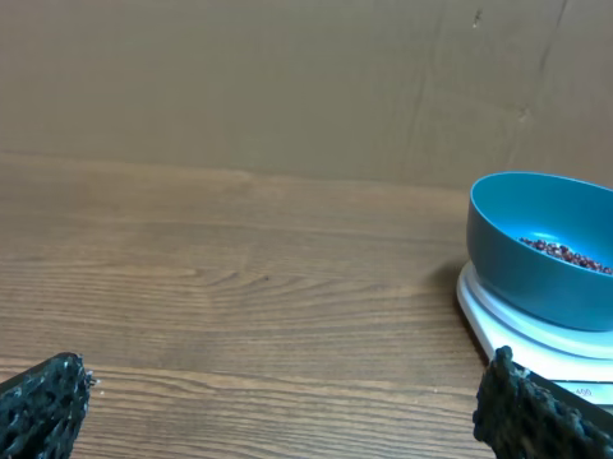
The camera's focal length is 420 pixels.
How far away from the viewer does pixel (194, 160) sit? Give it in meters. Number only.
0.604
How far away from the viewer does pixel (549, 96) sit? Give it in meters. Number only.
0.564
How far away from the viewer does pixel (272, 179) sit? Give it in meters. Number only.
0.595
How far away from the viewer does pixel (298, 413) sit? Give it in meters. Number only.
0.272
How far away from the viewer does pixel (431, 352) sit? Give it in meters. Number only.
0.332
